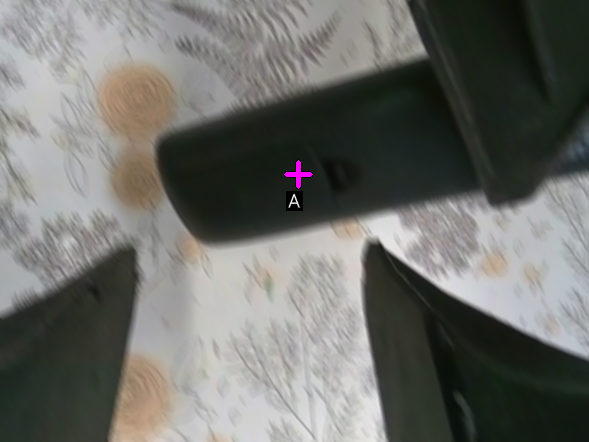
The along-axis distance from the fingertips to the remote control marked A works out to 0.036 meters.
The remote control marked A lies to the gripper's right.
